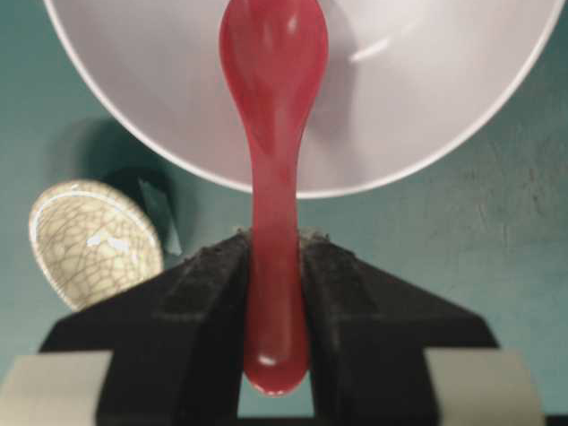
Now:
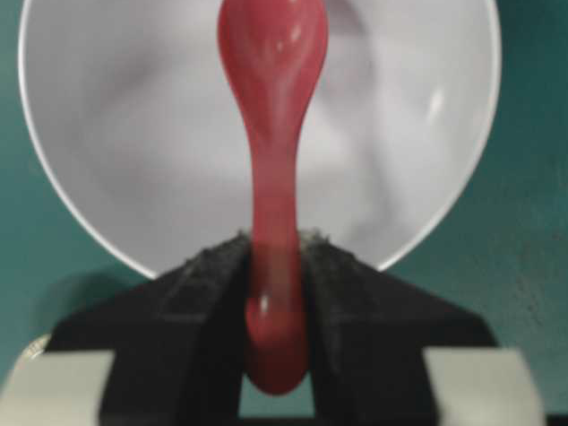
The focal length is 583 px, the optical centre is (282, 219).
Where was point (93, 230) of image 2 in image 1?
[114, 108]
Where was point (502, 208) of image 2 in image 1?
[531, 99]
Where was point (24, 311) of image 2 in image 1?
[38, 150]
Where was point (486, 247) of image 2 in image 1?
[505, 137]
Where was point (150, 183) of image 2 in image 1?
[170, 48]
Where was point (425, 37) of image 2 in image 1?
out of view
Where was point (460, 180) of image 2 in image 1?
[498, 99]
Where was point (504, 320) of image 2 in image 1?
[508, 206]
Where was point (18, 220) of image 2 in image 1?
[26, 58]
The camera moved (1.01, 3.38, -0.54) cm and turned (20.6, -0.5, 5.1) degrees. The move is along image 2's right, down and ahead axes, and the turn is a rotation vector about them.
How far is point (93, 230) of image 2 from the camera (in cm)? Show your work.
In image 1: (114, 108)
Lens distortion: small
With the camera's turn undone = (114, 108) rotated by (-20.6, 0.5, -5.1) degrees = (120, 335)
Shift in y = 335 - 230 = 105 px
Pixels from centre = 335 - 219 = 116 px
Depth = (focal length × move down - pixels from centre × move ahead) / shift = (583 × 3.38 - 116 × (-0.54)) / 105 = (1970.54 - (-62.64)) / 105 = 2033.18 / 105 = 19.4 cm
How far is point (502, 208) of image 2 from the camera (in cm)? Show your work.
In image 1: (531, 99)
Lens distortion: small
With the camera's turn undone = (531, 99) rotated by (-20.6, 0.5, -5.1) degrees = (531, 289)
Shift in y = 289 - 208 = 81 px
Pixels from centre = 289 - 219 = 70 px
Depth = (focal length × move down - pixels from centre × move ahead) / shift = (583 × 3.38 - 70 × (-0.54)) / 81 = (1970.54 - (-37.8)) / 81 = 2008.34 / 81 = 24.8 cm
